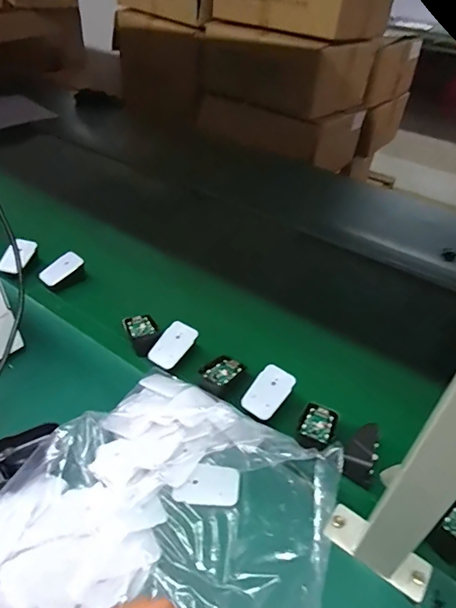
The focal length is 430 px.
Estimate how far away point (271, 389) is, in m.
0.538
